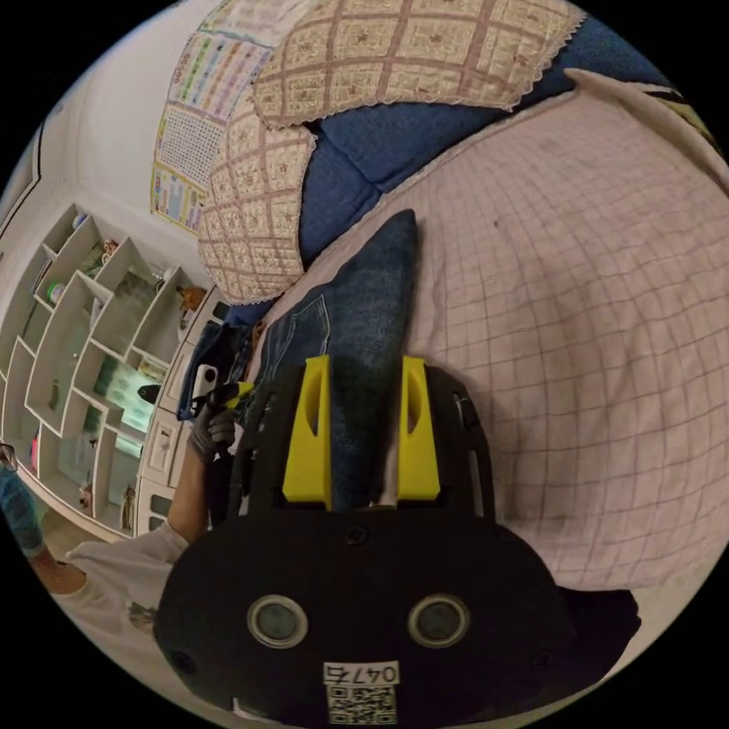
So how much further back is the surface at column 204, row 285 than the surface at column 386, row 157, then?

Around 151cm

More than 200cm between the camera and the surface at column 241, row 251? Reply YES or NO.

NO

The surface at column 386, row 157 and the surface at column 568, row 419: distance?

Around 81cm

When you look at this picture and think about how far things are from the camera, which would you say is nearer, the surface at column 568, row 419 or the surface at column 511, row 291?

The surface at column 568, row 419

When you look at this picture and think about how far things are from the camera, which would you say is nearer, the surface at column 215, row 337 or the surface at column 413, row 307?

The surface at column 413, row 307

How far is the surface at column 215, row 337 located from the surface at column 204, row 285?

Around 154cm

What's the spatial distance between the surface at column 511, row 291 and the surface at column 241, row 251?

Around 130cm

